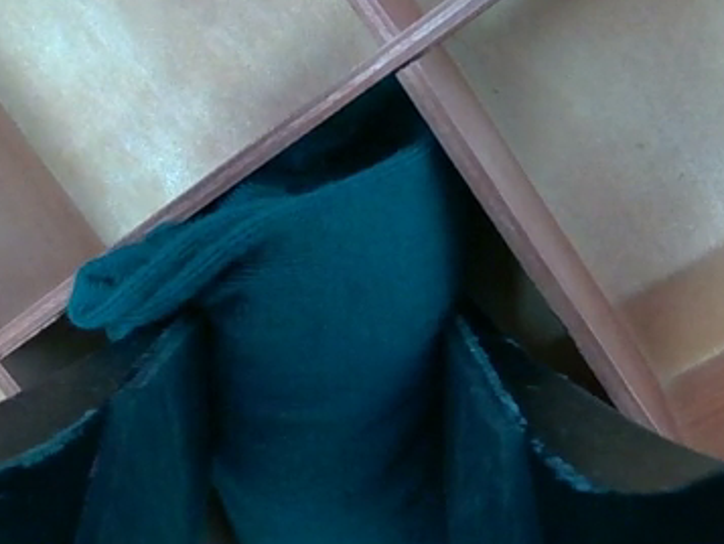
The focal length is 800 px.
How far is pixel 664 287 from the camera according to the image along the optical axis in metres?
0.15

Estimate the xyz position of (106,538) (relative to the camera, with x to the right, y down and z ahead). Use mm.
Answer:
(-26, 27, 82)

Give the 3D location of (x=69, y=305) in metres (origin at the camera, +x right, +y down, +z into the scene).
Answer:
(-0.042, 0.005, 0.115)

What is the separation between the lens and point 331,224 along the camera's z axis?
0.11 meters

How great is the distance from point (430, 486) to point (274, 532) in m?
0.03

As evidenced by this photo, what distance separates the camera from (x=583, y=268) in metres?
0.15

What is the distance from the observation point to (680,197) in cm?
14.7

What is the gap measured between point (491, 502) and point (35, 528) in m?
0.04

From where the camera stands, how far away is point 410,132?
114mm

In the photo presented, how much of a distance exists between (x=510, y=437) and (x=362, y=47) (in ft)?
0.30

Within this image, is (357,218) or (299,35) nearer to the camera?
(357,218)

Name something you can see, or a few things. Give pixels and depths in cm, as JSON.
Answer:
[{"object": "wooden divider tray", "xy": [386, 70], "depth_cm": 10.4}]

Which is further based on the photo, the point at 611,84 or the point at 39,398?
the point at 611,84

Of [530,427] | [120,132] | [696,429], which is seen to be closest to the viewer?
[530,427]

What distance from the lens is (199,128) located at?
6.29 inches

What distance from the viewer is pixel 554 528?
0.190 feet

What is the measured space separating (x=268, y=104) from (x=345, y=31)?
0.84 inches

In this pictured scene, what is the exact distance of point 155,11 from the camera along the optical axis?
0.15m
